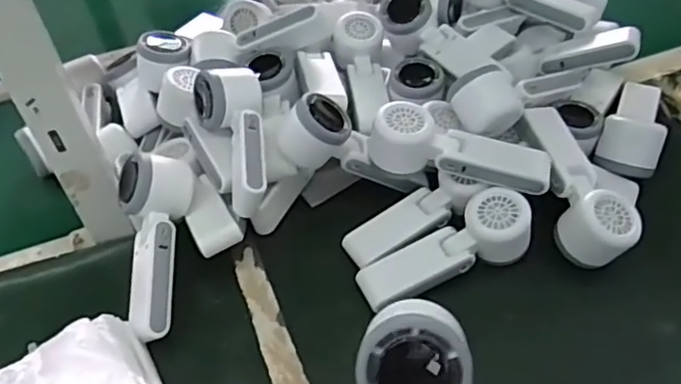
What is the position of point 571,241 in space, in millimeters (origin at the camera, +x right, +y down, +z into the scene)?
(209, 45, 549)

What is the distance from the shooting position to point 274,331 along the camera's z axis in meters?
0.534

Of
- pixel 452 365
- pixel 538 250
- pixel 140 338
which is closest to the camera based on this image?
pixel 452 365

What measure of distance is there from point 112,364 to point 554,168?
419 millimetres

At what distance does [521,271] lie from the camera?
580 millimetres

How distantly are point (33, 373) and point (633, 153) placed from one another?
0.573 meters

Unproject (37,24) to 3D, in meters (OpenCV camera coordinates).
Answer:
(-0.236, -0.130, 0.471)

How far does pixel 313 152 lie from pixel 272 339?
0.589 feet

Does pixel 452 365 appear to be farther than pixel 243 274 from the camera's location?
No

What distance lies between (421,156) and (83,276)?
1.084 ft

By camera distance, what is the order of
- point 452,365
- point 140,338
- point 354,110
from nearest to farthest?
1. point 452,365
2. point 140,338
3. point 354,110

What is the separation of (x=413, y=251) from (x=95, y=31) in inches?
31.70

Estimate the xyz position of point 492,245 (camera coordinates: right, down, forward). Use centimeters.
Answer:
(13.6, 4.8, 54.5)

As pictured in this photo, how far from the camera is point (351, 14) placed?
696 millimetres

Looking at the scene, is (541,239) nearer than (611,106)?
Yes

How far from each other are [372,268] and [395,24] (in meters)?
0.285

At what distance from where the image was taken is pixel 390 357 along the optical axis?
1.006ft

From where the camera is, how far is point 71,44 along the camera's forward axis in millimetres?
1054

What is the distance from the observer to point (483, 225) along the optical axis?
1.778 feet

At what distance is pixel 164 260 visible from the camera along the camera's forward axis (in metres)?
0.528

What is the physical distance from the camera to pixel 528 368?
1.833 feet

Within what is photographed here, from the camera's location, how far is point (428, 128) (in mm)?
550

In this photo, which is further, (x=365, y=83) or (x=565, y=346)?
(x=365, y=83)
